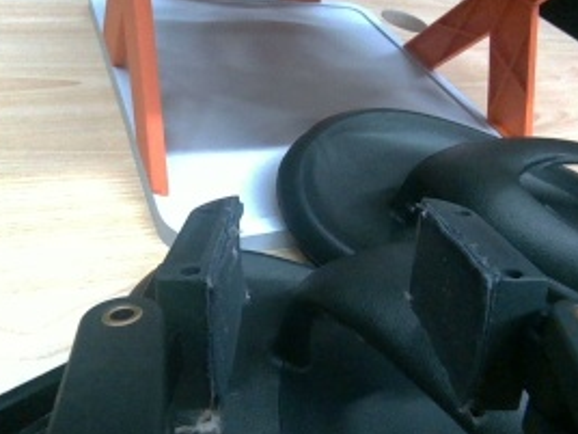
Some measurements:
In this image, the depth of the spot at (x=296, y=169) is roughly 227 millimeters.
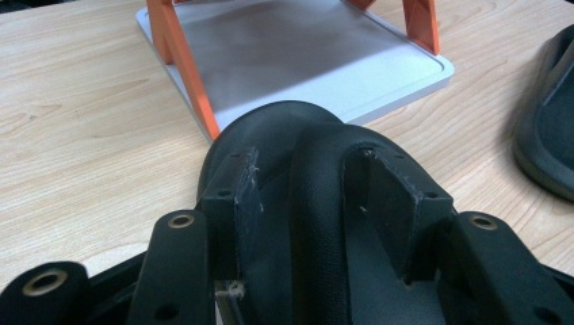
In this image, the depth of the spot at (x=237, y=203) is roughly 75 millimeters.
